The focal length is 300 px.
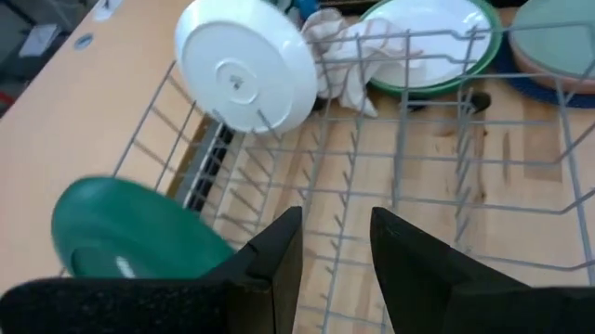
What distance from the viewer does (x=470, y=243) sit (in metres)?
0.398

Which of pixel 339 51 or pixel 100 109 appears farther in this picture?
pixel 100 109

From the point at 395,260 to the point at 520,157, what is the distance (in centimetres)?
46.0

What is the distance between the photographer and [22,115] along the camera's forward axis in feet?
2.830

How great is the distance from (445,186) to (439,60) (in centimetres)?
21.8

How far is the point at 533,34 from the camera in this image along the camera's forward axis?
467 millimetres

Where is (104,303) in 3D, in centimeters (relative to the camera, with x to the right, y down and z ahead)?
(-2.3, 1.6, 3.5)

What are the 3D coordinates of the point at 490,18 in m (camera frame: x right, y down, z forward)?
(0.320, -0.256, 0.500)

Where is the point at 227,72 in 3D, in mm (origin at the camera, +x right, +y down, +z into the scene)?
(-104, -139, 428)

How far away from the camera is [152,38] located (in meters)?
0.853

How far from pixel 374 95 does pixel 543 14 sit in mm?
286

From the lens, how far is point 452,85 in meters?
0.473

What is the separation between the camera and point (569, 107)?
43.2cm

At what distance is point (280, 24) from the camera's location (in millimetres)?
370

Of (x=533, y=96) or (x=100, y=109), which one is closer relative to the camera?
(x=533, y=96)

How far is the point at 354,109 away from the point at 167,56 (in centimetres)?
55.4

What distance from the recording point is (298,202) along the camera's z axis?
19.40 inches

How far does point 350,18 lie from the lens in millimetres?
661

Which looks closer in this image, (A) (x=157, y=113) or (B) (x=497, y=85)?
(B) (x=497, y=85)

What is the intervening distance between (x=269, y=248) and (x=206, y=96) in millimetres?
446

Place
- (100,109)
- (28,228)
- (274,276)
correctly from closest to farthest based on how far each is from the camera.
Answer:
(274,276)
(28,228)
(100,109)

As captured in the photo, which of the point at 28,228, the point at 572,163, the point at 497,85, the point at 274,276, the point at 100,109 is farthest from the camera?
the point at 100,109

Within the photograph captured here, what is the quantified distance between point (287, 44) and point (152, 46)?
25.05 inches
